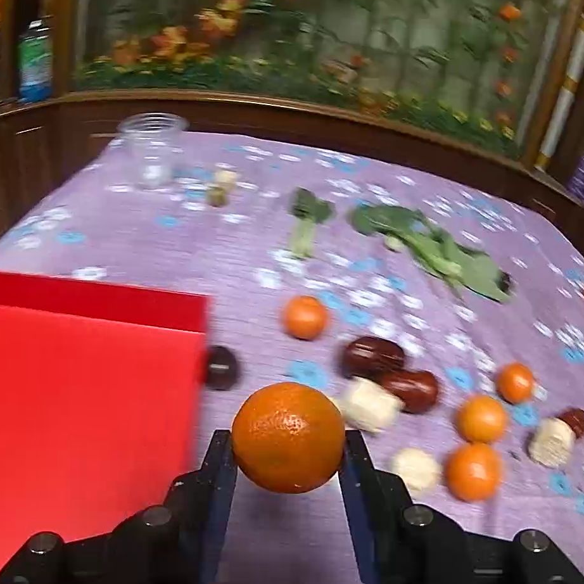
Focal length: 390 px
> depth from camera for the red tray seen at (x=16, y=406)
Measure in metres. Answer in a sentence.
In this image, the depth of the red tray seen at (x=16, y=406) is roughly 0.192 m.
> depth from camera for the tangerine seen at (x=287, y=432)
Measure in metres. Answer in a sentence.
In this image, the depth of the tangerine seen at (x=287, y=432) is roughly 0.102 m.
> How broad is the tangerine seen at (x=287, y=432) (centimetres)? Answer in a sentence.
The tangerine seen at (x=287, y=432) is roughly 3.2 cm across.
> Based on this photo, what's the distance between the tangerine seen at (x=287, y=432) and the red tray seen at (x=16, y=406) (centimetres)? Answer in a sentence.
As the crow flies, the tangerine seen at (x=287, y=432) to the red tray seen at (x=16, y=406) is 18.8 cm.
